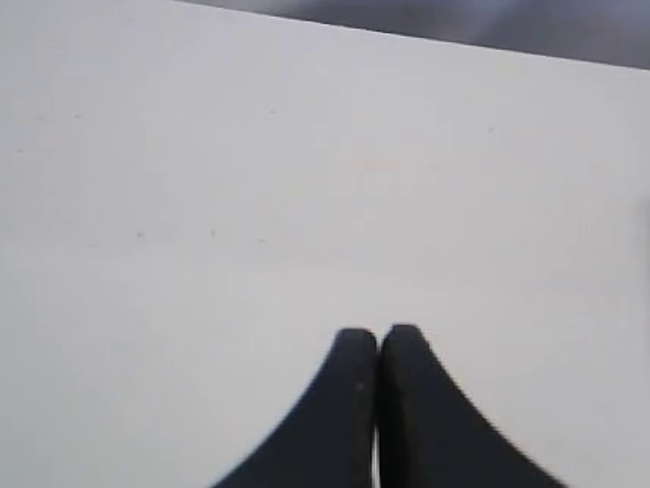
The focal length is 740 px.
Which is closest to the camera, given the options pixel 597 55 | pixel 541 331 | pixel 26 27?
pixel 541 331

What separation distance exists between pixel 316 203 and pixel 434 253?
83mm

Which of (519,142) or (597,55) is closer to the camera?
(519,142)

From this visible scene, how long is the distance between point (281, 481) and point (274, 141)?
458mm

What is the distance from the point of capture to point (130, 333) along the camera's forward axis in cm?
39.4

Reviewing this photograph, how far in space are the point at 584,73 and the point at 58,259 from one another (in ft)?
1.451

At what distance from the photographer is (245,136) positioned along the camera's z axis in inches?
20.59

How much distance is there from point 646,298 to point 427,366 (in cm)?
37.1

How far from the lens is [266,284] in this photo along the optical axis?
1.388 ft

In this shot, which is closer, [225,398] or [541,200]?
[225,398]

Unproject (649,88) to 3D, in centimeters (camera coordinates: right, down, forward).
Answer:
(27.2, -13.1, 60.7)

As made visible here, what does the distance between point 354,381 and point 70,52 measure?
55.7cm

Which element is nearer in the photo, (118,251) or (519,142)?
(118,251)

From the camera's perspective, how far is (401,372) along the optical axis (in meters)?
0.100

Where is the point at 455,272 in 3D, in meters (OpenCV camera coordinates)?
(0.077, 0.017, 0.437)

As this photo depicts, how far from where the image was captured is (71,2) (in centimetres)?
64.6

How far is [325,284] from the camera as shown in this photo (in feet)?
1.395

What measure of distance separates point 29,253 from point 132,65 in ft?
0.680

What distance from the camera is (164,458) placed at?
0.344m

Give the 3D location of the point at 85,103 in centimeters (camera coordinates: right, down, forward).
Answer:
(-16.9, -10.0, 54.0)

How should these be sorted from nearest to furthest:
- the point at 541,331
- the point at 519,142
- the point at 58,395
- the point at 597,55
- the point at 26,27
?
the point at 58,395 < the point at 541,331 < the point at 519,142 < the point at 26,27 < the point at 597,55

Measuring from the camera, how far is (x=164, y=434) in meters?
0.352

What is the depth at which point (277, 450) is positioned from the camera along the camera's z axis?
0.080 metres
